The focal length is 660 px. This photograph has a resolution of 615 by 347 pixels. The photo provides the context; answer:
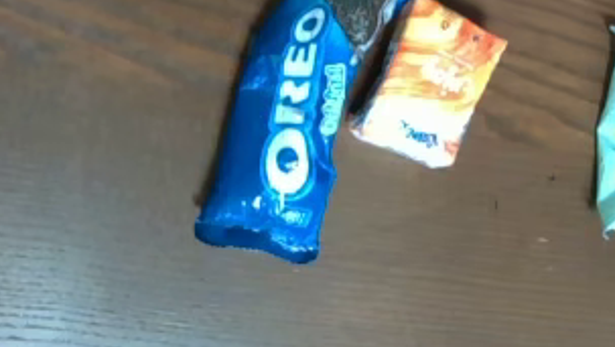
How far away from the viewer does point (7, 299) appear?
307mm

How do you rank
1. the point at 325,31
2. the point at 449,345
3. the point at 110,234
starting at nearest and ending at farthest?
1. the point at 325,31
2. the point at 110,234
3. the point at 449,345

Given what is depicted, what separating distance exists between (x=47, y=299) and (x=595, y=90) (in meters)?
0.311

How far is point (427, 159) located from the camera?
1.056 feet

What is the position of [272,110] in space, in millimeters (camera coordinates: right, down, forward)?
(-15, -29, 300)

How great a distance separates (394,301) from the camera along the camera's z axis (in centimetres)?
35.5

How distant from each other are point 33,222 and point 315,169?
13.1 cm

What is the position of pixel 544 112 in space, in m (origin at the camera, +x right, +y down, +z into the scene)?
(0.133, -0.034, 0.365)

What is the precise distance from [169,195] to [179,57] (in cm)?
6.6

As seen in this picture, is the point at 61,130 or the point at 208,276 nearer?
the point at 61,130

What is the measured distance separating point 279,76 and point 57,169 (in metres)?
0.110

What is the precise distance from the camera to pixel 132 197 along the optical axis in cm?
31.5

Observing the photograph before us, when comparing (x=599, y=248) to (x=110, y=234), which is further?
(x=599, y=248)

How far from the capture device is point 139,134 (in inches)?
12.31

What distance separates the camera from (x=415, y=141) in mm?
315

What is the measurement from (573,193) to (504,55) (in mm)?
91

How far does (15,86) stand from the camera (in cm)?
29.7

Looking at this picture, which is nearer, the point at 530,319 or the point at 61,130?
the point at 61,130

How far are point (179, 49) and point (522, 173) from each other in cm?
19.7

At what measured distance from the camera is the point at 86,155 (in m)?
0.308

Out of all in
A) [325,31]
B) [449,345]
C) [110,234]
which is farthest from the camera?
[449,345]

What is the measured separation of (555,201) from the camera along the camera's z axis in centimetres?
37.3

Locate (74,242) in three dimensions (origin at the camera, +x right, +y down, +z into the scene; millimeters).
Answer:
(-108, 32, 311)
